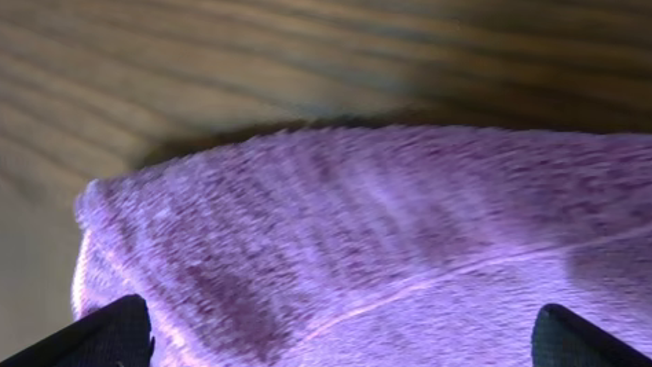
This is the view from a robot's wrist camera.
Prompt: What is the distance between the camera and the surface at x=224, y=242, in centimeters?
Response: 13.4

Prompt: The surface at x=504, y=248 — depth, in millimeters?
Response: 105

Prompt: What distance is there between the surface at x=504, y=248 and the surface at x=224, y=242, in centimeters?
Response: 7.8

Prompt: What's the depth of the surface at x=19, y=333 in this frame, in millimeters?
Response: 215

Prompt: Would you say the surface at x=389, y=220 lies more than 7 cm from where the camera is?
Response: Yes.

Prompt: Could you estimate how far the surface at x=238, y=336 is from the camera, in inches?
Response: 5.3

